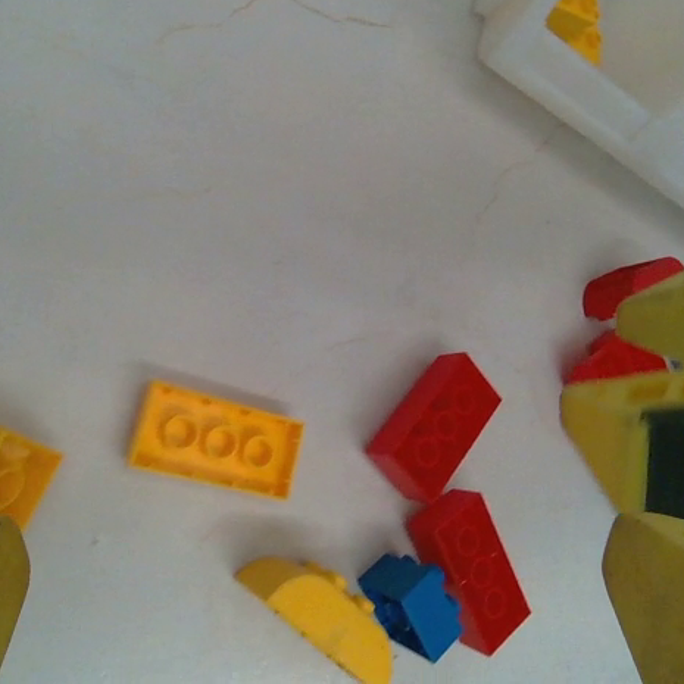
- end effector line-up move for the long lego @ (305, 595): left 2mm, down 100mm
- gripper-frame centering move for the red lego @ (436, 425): right 56mm, down 76mm
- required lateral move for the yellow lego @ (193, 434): left
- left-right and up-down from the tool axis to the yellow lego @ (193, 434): left 43mm, down 56mm
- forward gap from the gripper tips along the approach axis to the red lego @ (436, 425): 142mm
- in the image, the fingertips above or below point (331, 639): above
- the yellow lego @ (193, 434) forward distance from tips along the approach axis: 107mm
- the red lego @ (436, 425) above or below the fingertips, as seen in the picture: above
